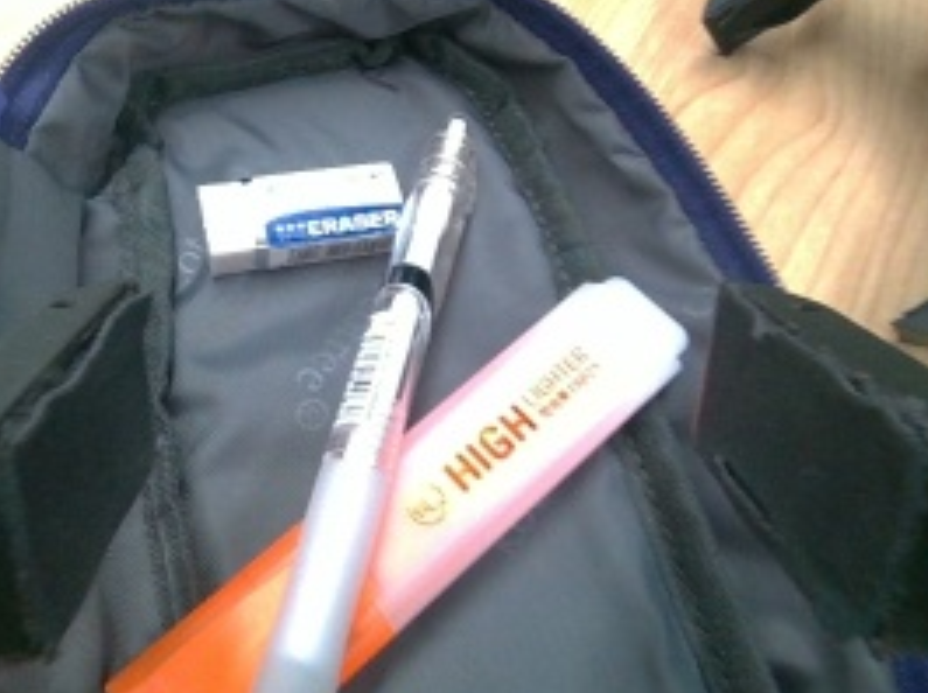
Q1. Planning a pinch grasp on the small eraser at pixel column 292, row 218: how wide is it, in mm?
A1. approx. 19 mm

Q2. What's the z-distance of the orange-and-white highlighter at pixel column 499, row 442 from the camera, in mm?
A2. approx. 132 mm

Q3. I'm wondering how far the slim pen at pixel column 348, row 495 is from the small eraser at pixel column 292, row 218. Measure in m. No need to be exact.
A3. approx. 0.06 m

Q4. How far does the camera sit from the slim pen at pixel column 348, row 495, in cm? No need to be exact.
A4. approx. 12 cm

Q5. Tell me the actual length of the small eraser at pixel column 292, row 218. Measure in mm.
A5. approx. 42 mm

